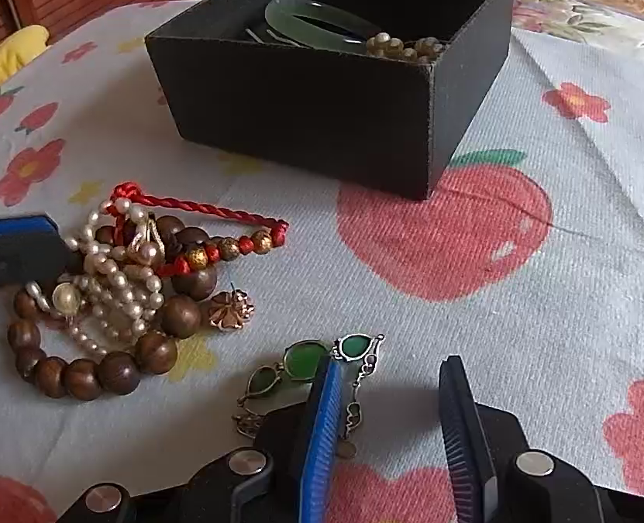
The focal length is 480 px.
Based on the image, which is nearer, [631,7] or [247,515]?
[247,515]

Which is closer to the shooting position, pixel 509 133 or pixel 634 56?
pixel 509 133

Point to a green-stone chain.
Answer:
(308, 365)

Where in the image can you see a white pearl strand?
(114, 287)

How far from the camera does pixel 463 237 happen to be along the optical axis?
0.159 m

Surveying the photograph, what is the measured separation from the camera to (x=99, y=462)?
126 millimetres

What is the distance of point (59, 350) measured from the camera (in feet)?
0.505

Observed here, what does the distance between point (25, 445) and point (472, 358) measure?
0.491 ft

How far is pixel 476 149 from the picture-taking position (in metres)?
0.188

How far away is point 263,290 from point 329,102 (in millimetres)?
67

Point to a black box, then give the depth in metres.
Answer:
(331, 82), 0.149 metres

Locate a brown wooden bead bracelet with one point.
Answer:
(98, 365)

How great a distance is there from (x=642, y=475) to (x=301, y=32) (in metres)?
0.224

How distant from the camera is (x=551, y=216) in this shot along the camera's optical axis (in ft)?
0.521

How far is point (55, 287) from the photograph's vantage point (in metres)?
0.156

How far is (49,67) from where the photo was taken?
34.2cm

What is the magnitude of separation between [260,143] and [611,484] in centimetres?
17.4

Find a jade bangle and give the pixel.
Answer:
(315, 16)

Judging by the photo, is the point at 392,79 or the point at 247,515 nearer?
the point at 247,515

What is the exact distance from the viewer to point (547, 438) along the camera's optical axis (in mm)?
111

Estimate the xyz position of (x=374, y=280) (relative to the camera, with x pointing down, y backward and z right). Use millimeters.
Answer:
(6, -153, 17)

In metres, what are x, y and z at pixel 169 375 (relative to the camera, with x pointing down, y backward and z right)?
(0.035, -0.142, -0.049)
